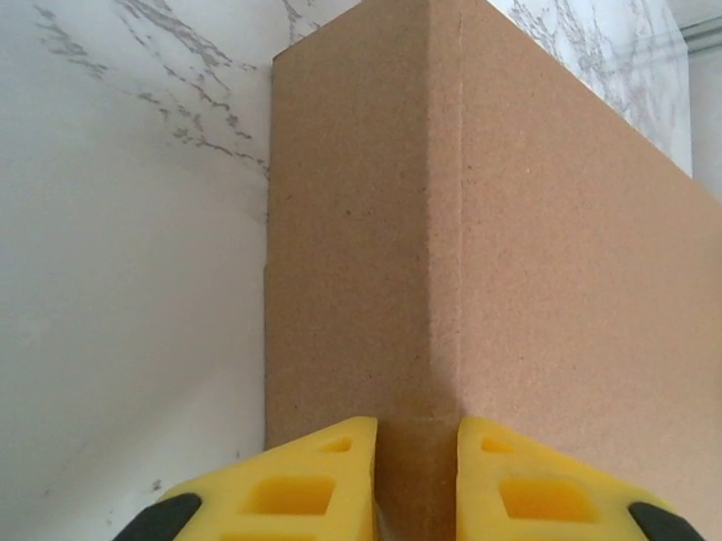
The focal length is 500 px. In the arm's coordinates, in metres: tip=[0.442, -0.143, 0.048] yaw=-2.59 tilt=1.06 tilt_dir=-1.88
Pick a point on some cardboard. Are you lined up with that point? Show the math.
Cardboard: at (490, 252)
Going straight down, the gripper lands at: (286, 423)
Error right in the image: about 0.011 m
Error up in the image: about 0.038 m
Image right, in the arm's axes = (cos(yaw), sin(yaw)) = (cos(-2.59), sin(-2.59)) = (-0.852, -0.524)
Image up, in the arm's axes = (-sin(yaw), cos(yaw)) = (0.524, -0.852)
Move = error right * image right + error up * image up = 0.011 * (-0.852, -0.524) + 0.038 * (0.524, -0.852) = (0.011, -0.038) m
Target = tip + move = (0.442, -0.143) + (0.011, -0.038) = (0.453, -0.181) m
Distance to move = sqrt(0.011^2 + (-0.038)^2) = 0.040 m
Lined up (within 0.02 m)? 0.040 >= 0.02, so no
